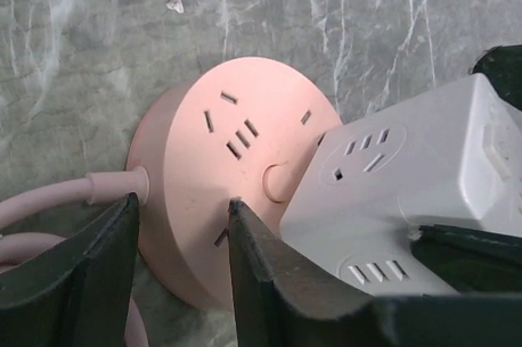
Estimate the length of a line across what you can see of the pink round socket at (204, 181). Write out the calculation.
Actual size ≈ 9.4 cm
Opposite edges: (152, 271), (276, 61)
Apparent size = √((276 − 152)² + (271 − 61)²) = 244 px
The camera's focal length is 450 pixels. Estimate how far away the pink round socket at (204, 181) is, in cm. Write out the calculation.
Distance = focal length × actual size ÷ apparent size = 450 × 9.4 ÷ 244 = 17.3 cm
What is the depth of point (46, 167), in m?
0.151
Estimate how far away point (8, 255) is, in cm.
13.1
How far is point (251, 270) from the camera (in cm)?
9.0
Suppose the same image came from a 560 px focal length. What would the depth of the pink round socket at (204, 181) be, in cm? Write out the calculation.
Distance = focal length × actual size ÷ apparent size = 560 × 9.4 ÷ 244 = 21.6 cm
